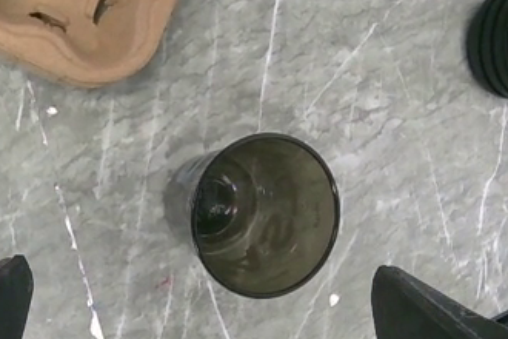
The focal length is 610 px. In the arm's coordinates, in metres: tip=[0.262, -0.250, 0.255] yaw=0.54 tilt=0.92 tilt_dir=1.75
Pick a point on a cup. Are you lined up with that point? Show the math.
Cup: pixel (257, 204)
Spot straight below the gripper: (48, 216)
Error right in the image ≈ 0.135 m
Error up in the image ≈ 0.007 m
Image right, in the arm's axes = (cos(yaw), sin(yaw)) = (cos(0.54), sin(0.54)) = (0.858, 0.514)
Image up, in the arm's axes = (-sin(yaw), cos(yaw)) = (-0.514, 0.858)
Move = error right · image right + error up · image up = 0.135 · (0.858, 0.514) + 0.007 · (-0.514, 0.858) = (0.112, 0.075) m
New position = tip + move = (0.262, -0.250) + (0.112, 0.075) = (0.374, -0.175) m
Distance to move = √(0.112² + 0.075²) = 0.135 m
Lined up (within 0.02 m)? 0.135 ≥ 0.02, so no
